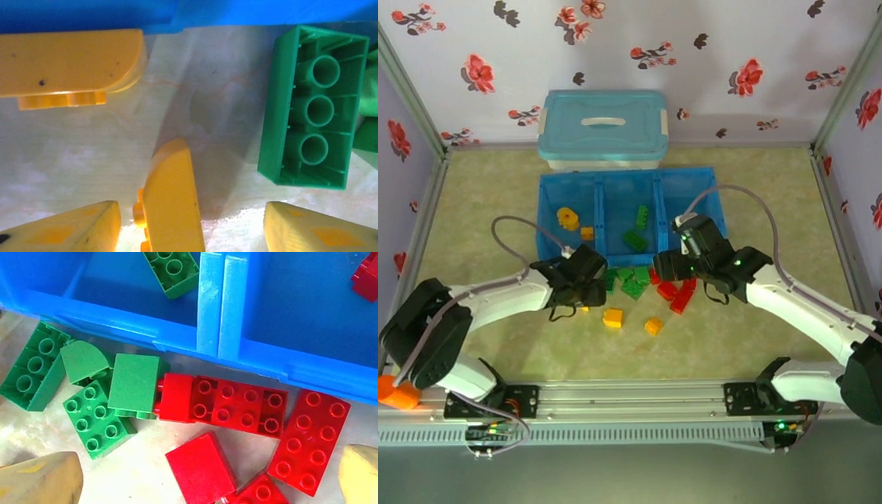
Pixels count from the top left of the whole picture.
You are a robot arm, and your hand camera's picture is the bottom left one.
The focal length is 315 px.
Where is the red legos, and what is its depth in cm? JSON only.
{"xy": [238, 406], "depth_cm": 21.3}
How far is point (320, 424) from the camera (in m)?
0.202
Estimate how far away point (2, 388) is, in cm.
23.6
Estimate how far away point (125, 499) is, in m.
0.226
